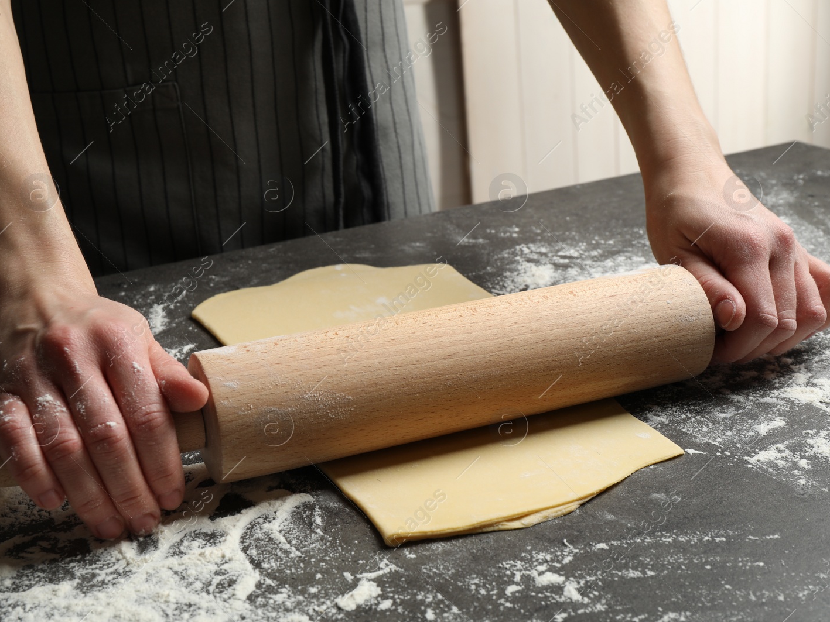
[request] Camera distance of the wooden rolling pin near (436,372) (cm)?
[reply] roughly 50.3 centimetres
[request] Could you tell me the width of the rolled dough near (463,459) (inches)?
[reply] roughly 4.5 inches
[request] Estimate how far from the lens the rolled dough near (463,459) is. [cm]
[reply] roughly 51.0 centimetres
